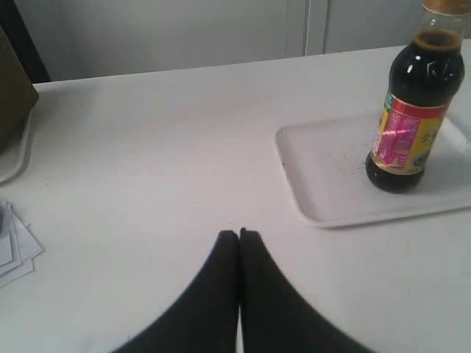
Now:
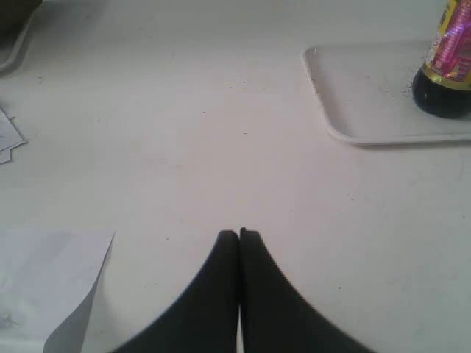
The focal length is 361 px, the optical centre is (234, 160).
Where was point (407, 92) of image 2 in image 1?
[362, 168]
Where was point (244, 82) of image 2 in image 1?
[226, 168]
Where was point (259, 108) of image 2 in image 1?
[240, 195]
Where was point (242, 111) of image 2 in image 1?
[226, 199]
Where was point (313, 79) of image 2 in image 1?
[283, 162]
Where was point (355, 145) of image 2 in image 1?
[321, 228]
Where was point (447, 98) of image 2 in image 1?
[393, 181]
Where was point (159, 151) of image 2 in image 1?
[158, 248]
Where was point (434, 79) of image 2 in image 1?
[380, 165]
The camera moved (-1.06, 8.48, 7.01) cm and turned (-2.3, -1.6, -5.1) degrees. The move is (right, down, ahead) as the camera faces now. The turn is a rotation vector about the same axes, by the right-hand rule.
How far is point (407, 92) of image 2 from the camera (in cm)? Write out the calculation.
Match in image 1: (362, 168)
Lens distortion: small
Without the rotation = (362, 168) rotated by (2.3, 1.6, 5.1) degrees = (373, 165)
Parallax in y = 165 - 92 = 73 px
Pixels from centre = 165 - 160 = 5 px
Depth = (focal length · move down - pixels from centre · move ahead) / parallax = (361 · 8.48 - 5 · 7.01) / 73 = (3061.28 - 35.05) / 73 = 3026.23 / 73 = 41.5 cm
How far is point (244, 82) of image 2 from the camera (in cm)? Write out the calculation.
Match in image 1: (226, 168)
Lens distortion: small
Without the rotation = (226, 168) rotated by (2.3, 1.6, 5.1) degrees = (236, 153)
Parallax in y = 153 - 82 = 71 px
Pixels from centre = 153 - 160 = -7 px
Depth = (focal length · move down - pixels from centre · move ahead) / parallax = (361 · 8.48 - (-7) · 7.01) / 71 = (3061.28 - (-49.07)) / 71 = 3110.35 / 71 = 43.8 cm
